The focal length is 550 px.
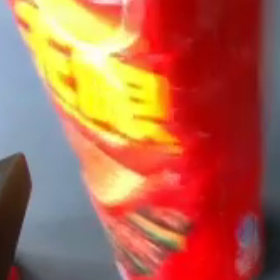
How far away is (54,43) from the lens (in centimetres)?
14.2

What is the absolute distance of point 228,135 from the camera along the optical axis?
6.36 inches

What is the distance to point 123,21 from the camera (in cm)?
12.8

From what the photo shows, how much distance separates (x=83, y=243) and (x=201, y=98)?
143 millimetres

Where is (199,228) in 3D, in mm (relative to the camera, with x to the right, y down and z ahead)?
(21, 31, 189)

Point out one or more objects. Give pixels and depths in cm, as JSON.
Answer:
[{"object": "back can", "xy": [166, 108], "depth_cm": 14.7}]

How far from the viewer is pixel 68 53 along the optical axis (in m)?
0.141

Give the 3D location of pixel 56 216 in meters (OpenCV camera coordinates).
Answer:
(-0.042, 0.039, 0.283)

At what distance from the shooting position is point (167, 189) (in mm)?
172

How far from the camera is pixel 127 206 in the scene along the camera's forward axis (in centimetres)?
18.4

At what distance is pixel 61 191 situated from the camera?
29.3cm

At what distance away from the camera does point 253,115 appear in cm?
16.5
